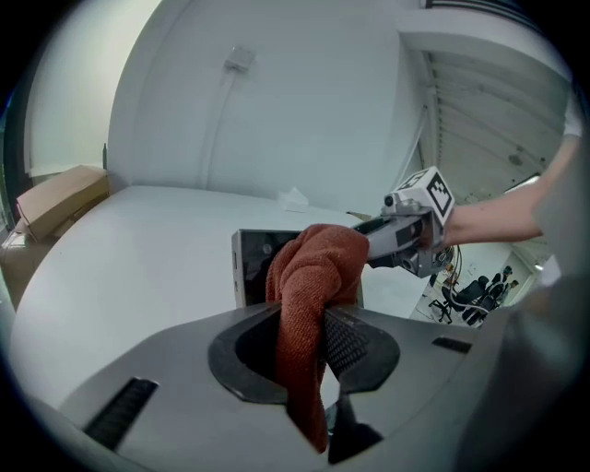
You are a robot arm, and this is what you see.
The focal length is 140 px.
Out of the spot at pixel (296, 283) and the spot at pixel (334, 206), the one further from the camera is the spot at pixel (334, 206).
The spot at pixel (245, 128) sits 17.3 inches from the camera.
Relative to the camera, the spot at pixel (375, 196) sits at a depth of 54.1 inches.
